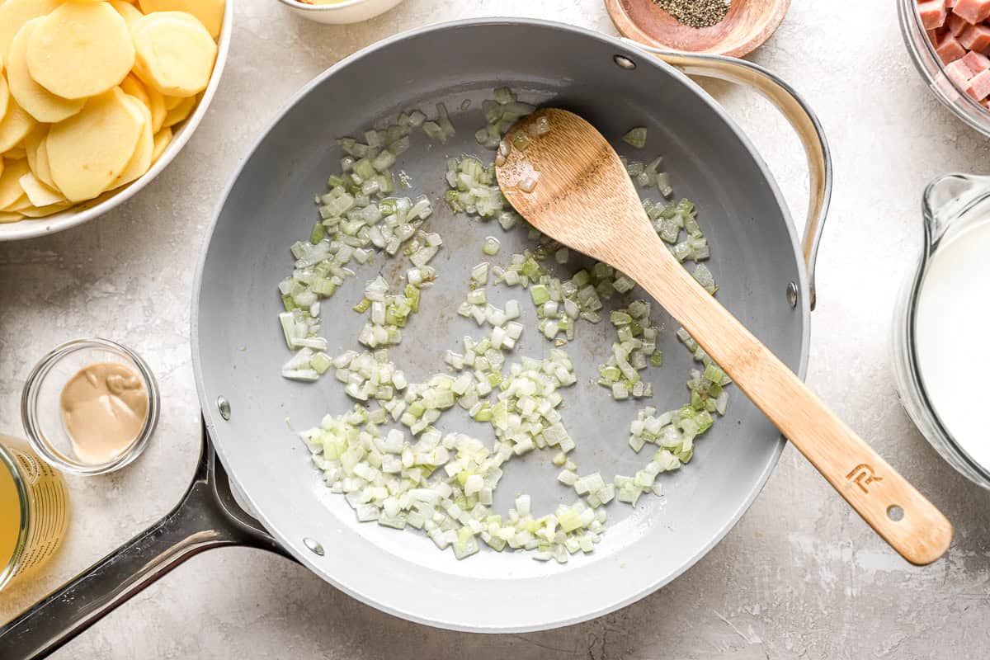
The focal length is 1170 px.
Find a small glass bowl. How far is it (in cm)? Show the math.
Pixel: (50, 407)
Opposite edges: (39, 454), (124, 346)
Size in pixels = sqrt((124 - 39)**2 + (454 - 346)**2) = 137 px
Real size ~ 7.3 cm
Depth = focal length * real size / size in pixels = 1170 * 7.3 / 137 = 62.3 cm
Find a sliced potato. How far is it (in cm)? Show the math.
Pixel: (93, 145)
Opposite edges: (61, 191), (127, 96)
Size in pixels = sqrt((127 - 61)**2 + (191 - 96)**2) = 116 px
Real size ~ 5.6 cm
Depth = focal length * real size / size in pixels = 1170 * 5.6 / 116 = 56.5 cm
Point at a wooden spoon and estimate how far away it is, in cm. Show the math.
Pixel: (634, 247)
Opposite edges: (511, 129), (940, 556)
Size in pixels = sqrt((940 - 511)**2 + (556 - 129)**2) = 605 px
Real size ~ 29.8 cm
Depth = focal length * real size / size in pixels = 1170 * 29.8 / 605 = 57.6 cm
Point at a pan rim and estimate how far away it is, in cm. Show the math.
Pixel: (295, 546)
Opposite edges: (389, 610), (602, 36)
Size in pixels = sqrt((602 - 389)**2 + (610 - 36)**2) = 612 px
Real size ~ 29.7 cm
Depth = focal length * real size / size in pixels = 1170 * 29.7 / 612 = 56.8 cm
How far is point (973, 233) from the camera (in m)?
0.582
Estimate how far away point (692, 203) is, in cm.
62.8
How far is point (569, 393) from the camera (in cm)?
62.7
